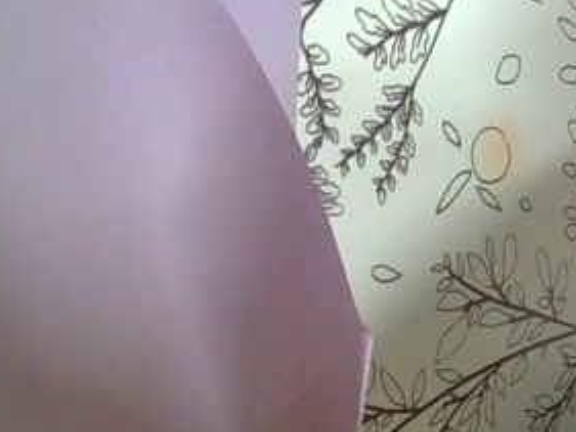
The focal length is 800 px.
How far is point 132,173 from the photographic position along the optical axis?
87 millimetres

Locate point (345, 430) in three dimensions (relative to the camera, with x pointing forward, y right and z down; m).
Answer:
(0.103, 0.008, 0.028)

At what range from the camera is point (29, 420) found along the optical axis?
0.082 metres

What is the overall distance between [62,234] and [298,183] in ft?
0.102

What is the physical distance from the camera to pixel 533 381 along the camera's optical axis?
135 mm

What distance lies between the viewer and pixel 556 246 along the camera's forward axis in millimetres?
137

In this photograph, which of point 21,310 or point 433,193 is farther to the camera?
point 433,193

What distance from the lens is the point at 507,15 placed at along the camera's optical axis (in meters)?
0.128

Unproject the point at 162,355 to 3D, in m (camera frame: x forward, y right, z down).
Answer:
(0.089, -0.014, 0.016)

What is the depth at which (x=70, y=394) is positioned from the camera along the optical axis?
0.275 ft

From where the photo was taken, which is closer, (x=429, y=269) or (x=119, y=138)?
(x=119, y=138)

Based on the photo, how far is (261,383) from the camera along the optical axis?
97 mm

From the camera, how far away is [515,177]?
5.12 inches

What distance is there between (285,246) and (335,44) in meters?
0.028

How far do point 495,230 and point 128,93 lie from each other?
6.6cm

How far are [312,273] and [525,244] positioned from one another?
4.7cm

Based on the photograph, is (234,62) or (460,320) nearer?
(234,62)

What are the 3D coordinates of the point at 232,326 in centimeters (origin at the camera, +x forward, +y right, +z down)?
(9.5, -0.7, 1.3)

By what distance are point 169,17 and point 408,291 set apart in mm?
52

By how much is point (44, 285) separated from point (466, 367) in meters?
0.070

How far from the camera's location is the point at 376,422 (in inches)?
4.44
